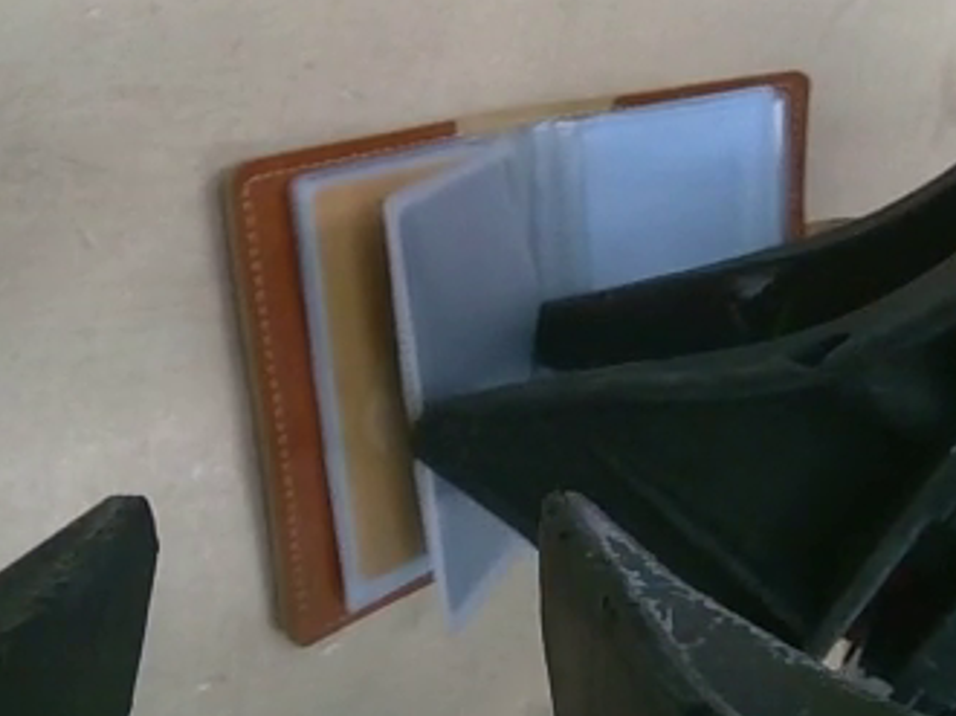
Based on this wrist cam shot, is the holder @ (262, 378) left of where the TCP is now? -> Yes.
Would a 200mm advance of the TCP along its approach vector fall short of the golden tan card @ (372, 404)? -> No.
